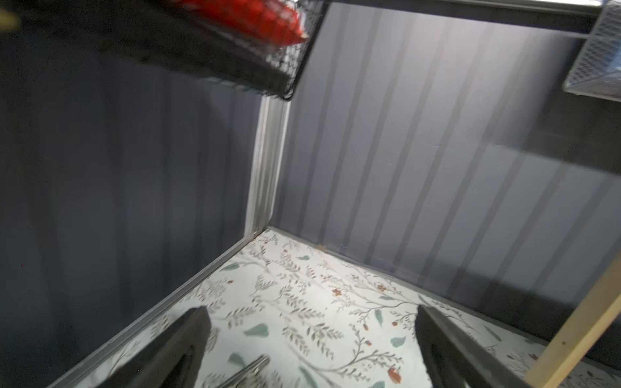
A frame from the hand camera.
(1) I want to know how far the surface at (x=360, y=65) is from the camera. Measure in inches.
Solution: 15.5
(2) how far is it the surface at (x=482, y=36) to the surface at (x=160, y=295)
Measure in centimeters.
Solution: 60.3
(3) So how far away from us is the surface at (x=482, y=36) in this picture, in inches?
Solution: 13.1
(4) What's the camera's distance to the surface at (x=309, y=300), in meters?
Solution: 0.337
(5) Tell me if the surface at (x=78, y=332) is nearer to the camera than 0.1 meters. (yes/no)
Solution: No.
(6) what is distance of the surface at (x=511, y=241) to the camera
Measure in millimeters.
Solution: 391
